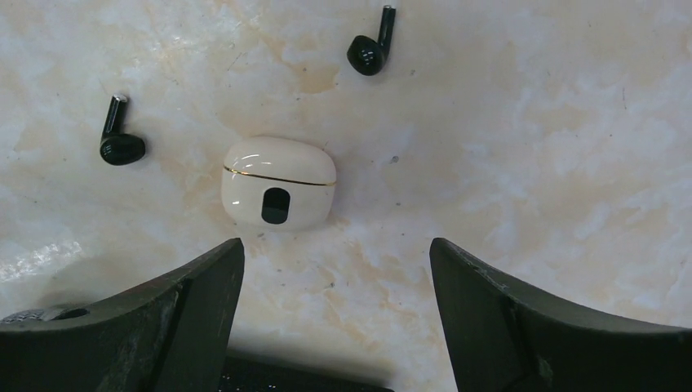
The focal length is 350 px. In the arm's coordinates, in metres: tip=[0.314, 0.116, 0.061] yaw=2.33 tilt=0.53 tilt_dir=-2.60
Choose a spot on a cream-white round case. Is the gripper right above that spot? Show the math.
Cream-white round case: pixel (280, 171)
Going straight down, the gripper lands at: (330, 217)
Offset right in the picture ≈ -0.023 m
Offset up in the picture ≈ 0.027 m
Picture right, in the arm's axes = (cos(yaw), sin(yaw)) = (cos(2.33), sin(2.33)) = (-0.688, 0.725)
Picture up, in the arm's axes = (-sin(yaw), cos(yaw)) = (-0.725, -0.688)
Move = offset right · picture right + offset up · picture up = -0.023 · (-0.688, 0.725) + 0.027 · (-0.725, -0.688) = (-0.004, -0.035) m
Target = tip + move = (0.314, 0.116) + (-0.004, -0.035) = (0.310, 0.081) m
Distance to move = √((-0.004)² + (-0.035)²) = 0.035 m
Lined up (within 0.02 m)? 0.035 ≥ 0.02, so no
